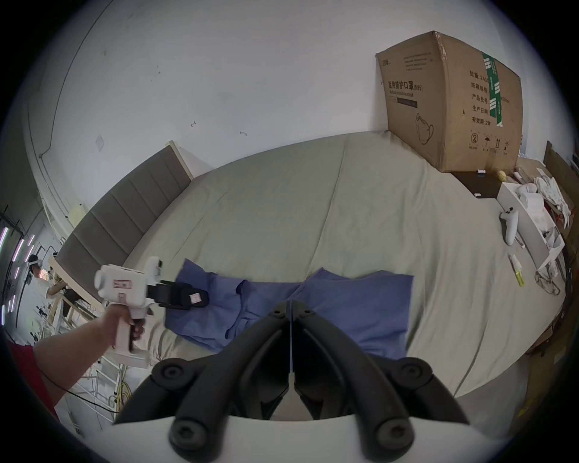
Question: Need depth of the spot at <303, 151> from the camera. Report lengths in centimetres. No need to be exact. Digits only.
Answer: 82

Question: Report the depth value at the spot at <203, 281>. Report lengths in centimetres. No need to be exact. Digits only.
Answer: 34

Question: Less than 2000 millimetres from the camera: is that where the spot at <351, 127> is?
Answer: Yes.

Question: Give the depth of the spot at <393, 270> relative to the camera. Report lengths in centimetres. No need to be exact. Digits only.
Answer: 27

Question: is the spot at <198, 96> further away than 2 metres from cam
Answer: No.

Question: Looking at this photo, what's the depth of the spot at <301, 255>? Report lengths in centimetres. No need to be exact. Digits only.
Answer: 36

